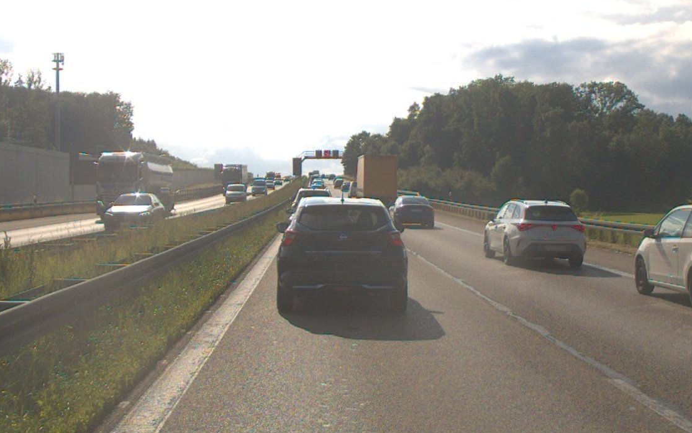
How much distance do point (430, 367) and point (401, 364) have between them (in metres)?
0.30

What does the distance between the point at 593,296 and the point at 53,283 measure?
9.07 m

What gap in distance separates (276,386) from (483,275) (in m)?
11.9

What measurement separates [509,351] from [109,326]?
3.85 m

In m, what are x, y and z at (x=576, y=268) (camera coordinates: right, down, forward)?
(5.09, 1.09, 22.15)

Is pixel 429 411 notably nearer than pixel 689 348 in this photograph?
Yes

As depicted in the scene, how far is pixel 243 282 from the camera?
17.7 meters

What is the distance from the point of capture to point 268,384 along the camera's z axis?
8.19 meters

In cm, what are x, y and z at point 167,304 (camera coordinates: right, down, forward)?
(-204, 95, 1150)

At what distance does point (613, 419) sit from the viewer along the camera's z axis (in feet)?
23.4

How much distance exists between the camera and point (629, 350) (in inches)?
401

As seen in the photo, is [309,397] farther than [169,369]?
No

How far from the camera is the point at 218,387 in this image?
8.08 meters

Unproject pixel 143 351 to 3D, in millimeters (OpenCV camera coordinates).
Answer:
(-1788, 1140, 8923)

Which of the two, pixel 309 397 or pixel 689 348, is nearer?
pixel 309 397

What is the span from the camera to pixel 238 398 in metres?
7.64

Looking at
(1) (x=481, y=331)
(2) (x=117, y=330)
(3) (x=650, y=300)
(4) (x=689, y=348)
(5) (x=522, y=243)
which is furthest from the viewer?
(5) (x=522, y=243)

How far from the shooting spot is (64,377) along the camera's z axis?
7.18 m

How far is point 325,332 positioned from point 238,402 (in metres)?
3.93

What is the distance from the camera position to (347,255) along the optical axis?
1288 centimetres

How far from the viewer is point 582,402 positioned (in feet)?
25.0

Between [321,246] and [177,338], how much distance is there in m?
2.87

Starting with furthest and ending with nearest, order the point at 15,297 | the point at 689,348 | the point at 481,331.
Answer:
the point at 481,331 → the point at 689,348 → the point at 15,297
